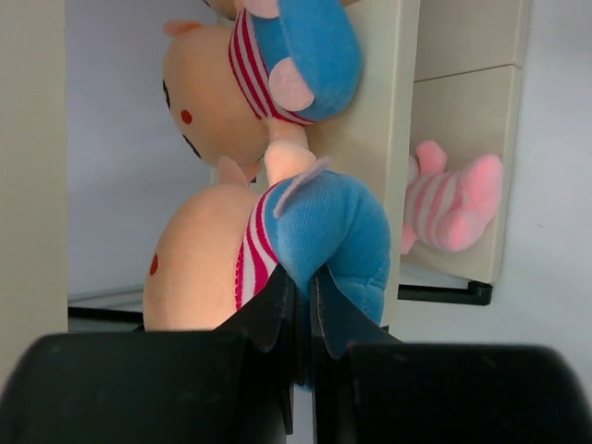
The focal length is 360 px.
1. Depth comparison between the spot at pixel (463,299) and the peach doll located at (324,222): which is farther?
Between the peach doll located at (324,222) and the spot at pixel (463,299), the one that lies farther from the camera is the spot at pixel (463,299).
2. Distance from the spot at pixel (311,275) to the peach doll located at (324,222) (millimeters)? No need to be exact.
The distance from the peach doll located at (324,222) to the spot at pixel (311,275) is 19mm.
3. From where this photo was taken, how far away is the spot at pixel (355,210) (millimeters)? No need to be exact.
The camera depth at the spot at pixel (355,210) is 136mm.
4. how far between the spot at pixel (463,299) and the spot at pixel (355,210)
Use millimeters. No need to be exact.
As the crow flies, the spot at pixel (463,299) to the spot at pixel (355,210) is 320mm.
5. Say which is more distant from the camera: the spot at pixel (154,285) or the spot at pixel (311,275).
Seen from the camera, of the spot at pixel (154,285) and the spot at pixel (311,275) the further one is the spot at pixel (154,285).
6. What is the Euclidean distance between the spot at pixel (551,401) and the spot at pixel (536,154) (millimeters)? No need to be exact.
Measured point to point, the spot at pixel (551,401) and the spot at pixel (536,154) are 417mm apart.
